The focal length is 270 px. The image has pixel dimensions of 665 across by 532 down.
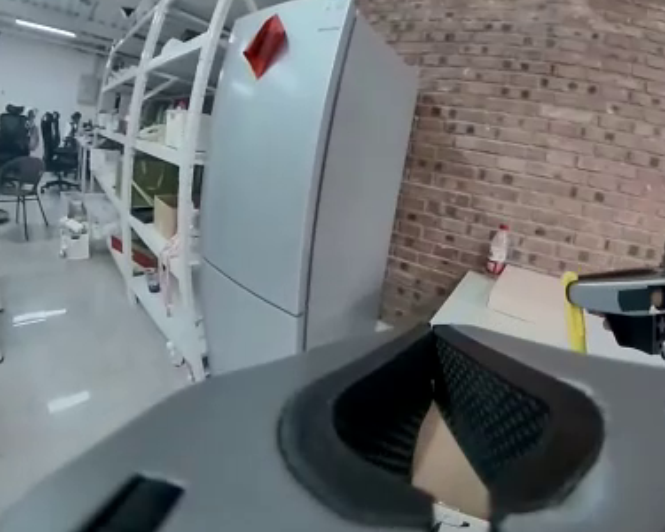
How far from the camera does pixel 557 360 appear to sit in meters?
0.063

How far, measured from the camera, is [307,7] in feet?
1.714

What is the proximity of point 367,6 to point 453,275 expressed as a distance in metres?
1.437

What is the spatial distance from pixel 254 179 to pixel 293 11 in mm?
483

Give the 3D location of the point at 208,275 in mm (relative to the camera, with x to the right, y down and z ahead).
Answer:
(-449, 46, 1017)

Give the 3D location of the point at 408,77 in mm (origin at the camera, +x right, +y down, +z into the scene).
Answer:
(243, -691, 797)

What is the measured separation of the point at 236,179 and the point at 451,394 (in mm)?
831

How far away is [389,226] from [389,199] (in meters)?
0.118

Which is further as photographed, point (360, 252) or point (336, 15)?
point (360, 252)

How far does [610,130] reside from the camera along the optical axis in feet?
1.708

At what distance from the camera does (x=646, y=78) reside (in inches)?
14.04

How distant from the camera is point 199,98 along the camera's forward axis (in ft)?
2.688

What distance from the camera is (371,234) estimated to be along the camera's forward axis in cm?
97.4

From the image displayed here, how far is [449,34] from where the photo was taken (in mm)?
787

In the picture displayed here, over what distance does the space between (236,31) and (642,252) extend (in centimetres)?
168.5

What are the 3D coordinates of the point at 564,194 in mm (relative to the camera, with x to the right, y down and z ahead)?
(830, -226, 702)

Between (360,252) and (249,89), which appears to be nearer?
(249,89)

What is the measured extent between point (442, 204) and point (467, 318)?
1.741ft

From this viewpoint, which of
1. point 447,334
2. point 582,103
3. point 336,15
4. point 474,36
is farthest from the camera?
point 474,36

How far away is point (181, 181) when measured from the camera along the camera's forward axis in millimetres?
926

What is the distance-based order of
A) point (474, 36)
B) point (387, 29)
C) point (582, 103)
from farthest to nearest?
point (387, 29) → point (474, 36) → point (582, 103)

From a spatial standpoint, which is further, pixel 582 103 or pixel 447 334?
pixel 582 103

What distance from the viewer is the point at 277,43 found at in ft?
1.944
